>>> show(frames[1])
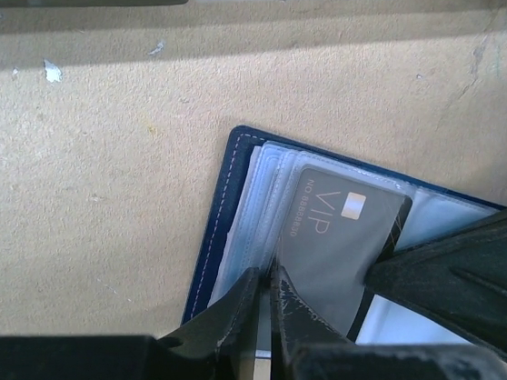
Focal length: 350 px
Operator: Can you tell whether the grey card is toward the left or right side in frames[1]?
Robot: right
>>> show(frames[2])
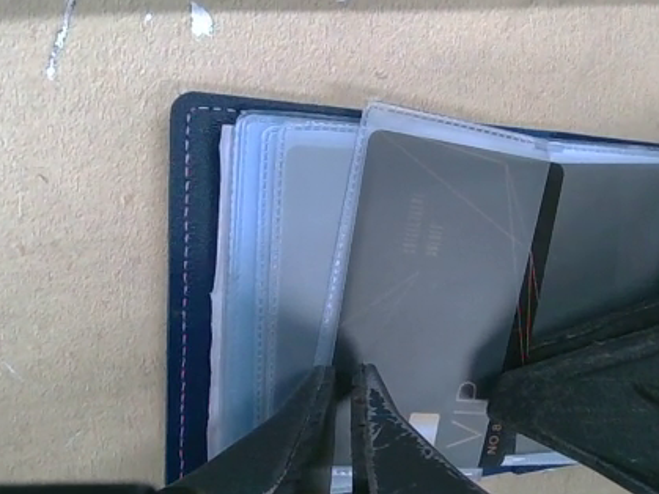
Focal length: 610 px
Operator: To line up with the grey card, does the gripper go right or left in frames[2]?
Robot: right
